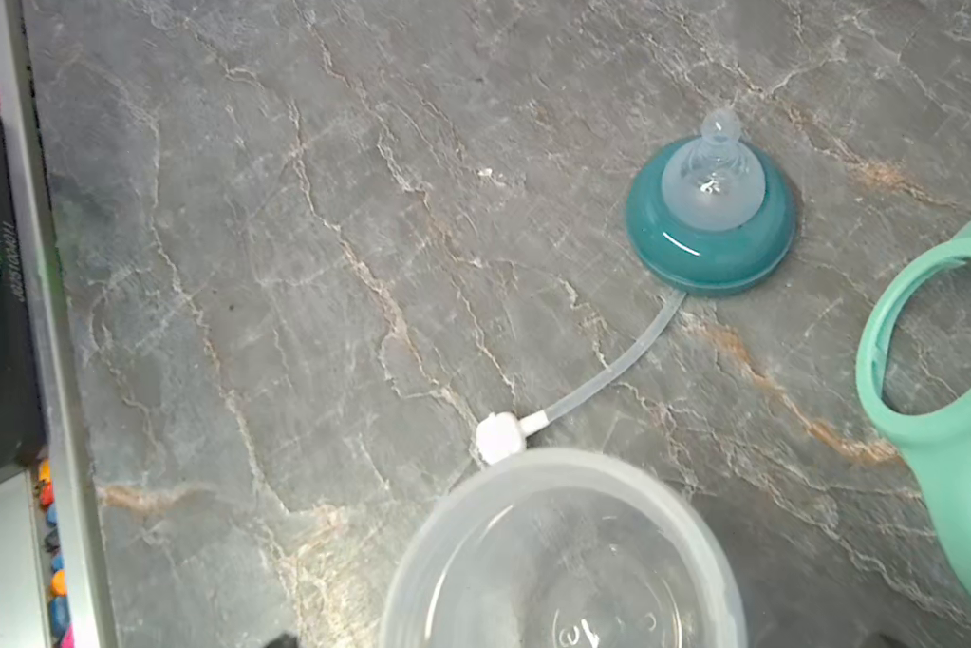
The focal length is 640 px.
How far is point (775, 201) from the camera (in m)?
0.249
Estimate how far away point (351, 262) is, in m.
0.281
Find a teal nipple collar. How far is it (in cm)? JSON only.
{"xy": [708, 211], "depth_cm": 24.4}
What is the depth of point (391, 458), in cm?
24.5
